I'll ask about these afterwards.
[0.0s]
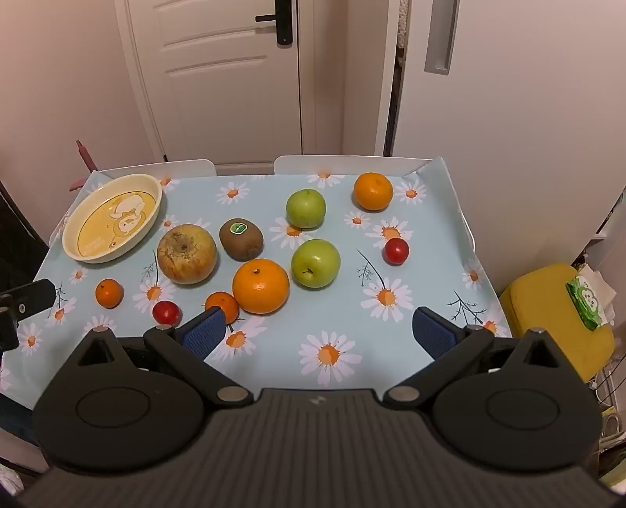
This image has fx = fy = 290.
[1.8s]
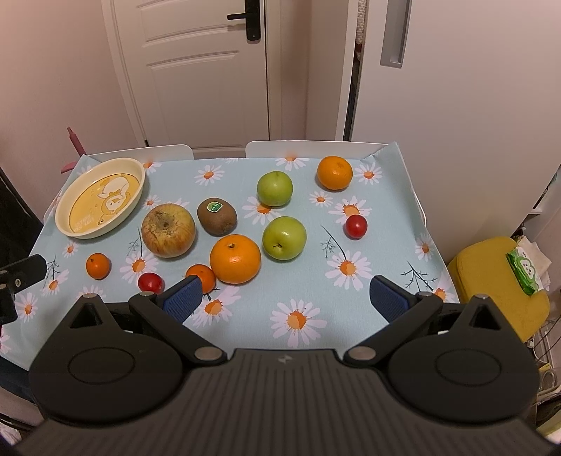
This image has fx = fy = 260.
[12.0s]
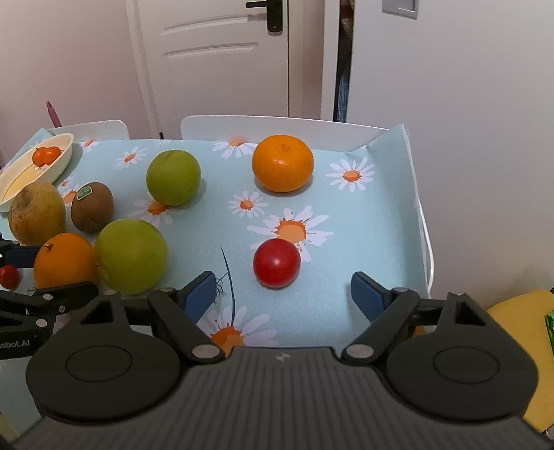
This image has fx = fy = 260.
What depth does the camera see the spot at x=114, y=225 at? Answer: 153 mm.
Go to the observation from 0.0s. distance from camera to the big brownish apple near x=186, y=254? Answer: 301 mm.
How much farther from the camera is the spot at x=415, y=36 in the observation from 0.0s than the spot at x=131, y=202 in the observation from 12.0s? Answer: 115 mm.
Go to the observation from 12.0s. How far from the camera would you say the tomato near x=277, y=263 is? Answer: 165 mm.
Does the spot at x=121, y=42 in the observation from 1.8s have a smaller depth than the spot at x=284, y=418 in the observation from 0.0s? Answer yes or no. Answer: No.
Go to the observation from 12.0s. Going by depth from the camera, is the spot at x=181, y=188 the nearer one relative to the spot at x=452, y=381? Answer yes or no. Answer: No.
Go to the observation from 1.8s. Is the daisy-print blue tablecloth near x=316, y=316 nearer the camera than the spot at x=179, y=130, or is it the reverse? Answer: The daisy-print blue tablecloth near x=316, y=316.
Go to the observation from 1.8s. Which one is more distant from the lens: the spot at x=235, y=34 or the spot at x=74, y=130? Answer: The spot at x=235, y=34.
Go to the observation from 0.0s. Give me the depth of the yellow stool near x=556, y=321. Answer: 616 mm.
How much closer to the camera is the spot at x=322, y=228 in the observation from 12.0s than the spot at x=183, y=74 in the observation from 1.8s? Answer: 904 mm.
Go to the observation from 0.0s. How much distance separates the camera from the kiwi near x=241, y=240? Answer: 344 mm.
